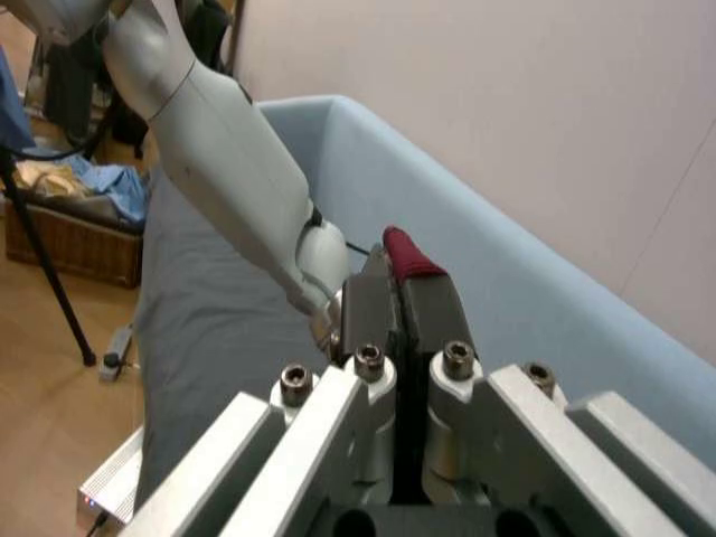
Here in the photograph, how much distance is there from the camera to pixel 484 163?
3.247 feet

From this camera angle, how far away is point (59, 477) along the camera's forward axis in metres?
0.872

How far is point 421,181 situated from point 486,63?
307 millimetres

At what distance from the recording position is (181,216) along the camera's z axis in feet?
3.302

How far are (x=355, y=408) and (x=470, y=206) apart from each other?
33.75 inches

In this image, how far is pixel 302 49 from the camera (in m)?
2.099

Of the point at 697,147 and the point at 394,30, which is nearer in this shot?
the point at 697,147

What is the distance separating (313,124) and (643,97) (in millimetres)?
1064

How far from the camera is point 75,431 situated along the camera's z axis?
0.956 meters

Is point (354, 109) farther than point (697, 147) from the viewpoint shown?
Yes

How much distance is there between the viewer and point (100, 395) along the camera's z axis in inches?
41.23

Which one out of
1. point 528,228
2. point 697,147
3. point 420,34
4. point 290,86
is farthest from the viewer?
point 290,86

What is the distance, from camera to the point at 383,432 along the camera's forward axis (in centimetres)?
9.0

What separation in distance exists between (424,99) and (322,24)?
97.0 cm

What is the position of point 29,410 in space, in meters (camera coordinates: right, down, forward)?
(-0.869, 0.278, 0.960)

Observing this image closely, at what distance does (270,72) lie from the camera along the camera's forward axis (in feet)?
8.297

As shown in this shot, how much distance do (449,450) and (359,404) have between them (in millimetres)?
27

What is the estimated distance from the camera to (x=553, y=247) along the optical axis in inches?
32.04

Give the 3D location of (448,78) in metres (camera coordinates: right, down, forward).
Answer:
(0.292, -0.450, 1.124)

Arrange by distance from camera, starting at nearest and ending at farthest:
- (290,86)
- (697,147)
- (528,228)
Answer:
(697,147) < (528,228) < (290,86)

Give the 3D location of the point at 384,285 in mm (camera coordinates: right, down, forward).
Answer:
(10, 3, 116)

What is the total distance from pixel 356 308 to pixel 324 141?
144.7 cm
